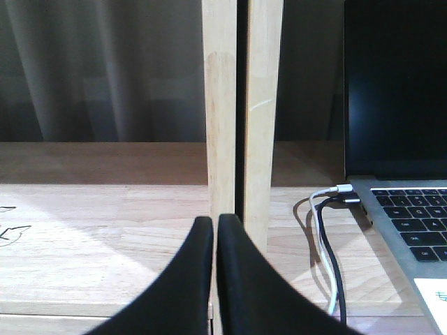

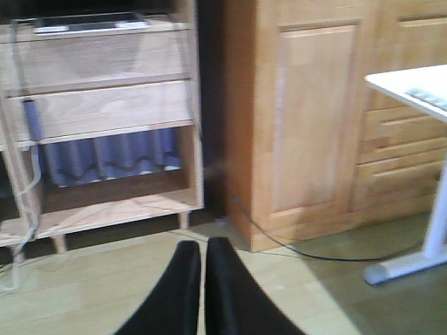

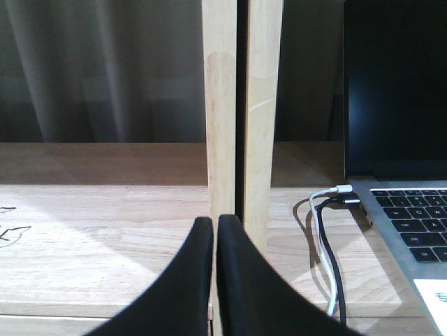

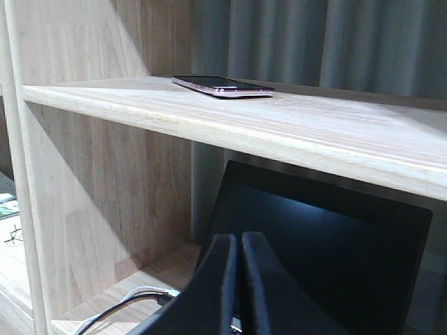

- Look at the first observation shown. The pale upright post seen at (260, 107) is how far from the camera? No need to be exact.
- 21 cm
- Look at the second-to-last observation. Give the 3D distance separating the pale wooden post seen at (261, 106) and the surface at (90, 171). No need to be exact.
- 34 cm
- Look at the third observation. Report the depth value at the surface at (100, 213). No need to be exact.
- 39 cm
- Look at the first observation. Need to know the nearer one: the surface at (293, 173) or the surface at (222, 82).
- the surface at (222, 82)
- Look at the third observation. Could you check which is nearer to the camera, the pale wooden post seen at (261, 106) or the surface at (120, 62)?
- the pale wooden post seen at (261, 106)
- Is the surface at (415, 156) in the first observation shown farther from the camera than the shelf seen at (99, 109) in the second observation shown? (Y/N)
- N
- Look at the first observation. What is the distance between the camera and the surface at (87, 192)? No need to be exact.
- 42 cm
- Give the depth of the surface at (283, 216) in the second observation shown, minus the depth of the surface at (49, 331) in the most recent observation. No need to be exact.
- 90 cm
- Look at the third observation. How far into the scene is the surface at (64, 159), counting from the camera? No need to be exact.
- 50 cm
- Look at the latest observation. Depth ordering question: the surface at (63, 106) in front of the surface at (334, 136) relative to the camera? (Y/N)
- N
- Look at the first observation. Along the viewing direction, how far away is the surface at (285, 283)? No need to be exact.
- 8 cm
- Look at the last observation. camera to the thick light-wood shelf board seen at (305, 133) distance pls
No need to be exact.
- 29 cm
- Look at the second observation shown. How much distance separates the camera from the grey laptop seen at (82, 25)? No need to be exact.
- 120 cm
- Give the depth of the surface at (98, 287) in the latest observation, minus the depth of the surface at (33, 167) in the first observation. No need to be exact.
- 17 cm
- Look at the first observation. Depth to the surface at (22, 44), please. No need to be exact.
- 55 cm
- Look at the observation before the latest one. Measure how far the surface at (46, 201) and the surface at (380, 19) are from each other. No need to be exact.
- 45 cm
